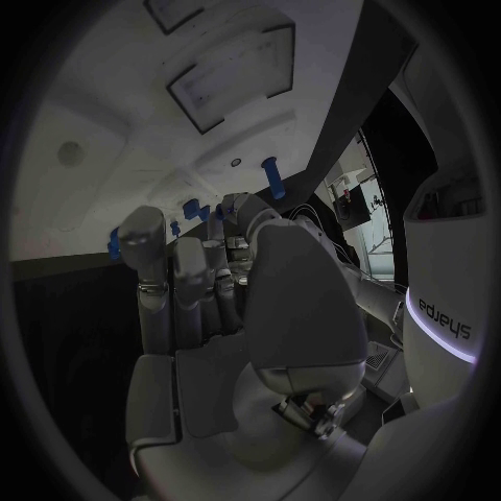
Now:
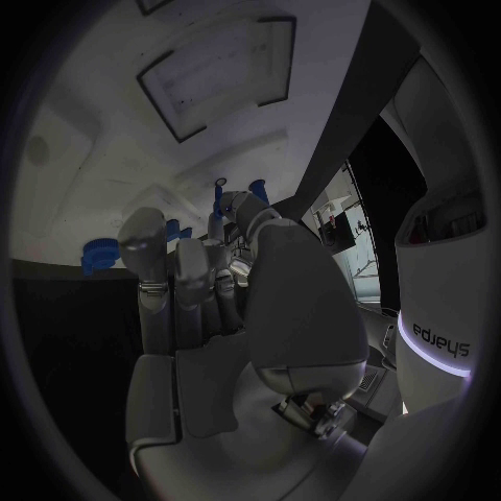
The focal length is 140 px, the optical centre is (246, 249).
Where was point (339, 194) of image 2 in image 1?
[354, 167]
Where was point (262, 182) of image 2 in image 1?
[273, 159]
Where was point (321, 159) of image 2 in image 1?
[330, 134]
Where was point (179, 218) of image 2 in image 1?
[198, 198]
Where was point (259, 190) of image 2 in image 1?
[271, 167]
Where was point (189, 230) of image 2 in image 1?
[207, 207]
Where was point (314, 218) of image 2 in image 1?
[328, 192]
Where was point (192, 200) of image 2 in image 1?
[211, 180]
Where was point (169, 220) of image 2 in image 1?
[189, 200]
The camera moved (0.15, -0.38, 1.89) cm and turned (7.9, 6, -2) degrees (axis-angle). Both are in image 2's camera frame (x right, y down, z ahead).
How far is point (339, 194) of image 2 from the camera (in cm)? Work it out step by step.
In image 1: (354, 167)
Lens distortion: too large to triangulate
Estimated depth ≈ 128.0 cm
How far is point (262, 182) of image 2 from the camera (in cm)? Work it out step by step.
In image 1: (273, 159)
Lens distortion: too large to triangulate
Estimated depth ≈ 15.9 cm
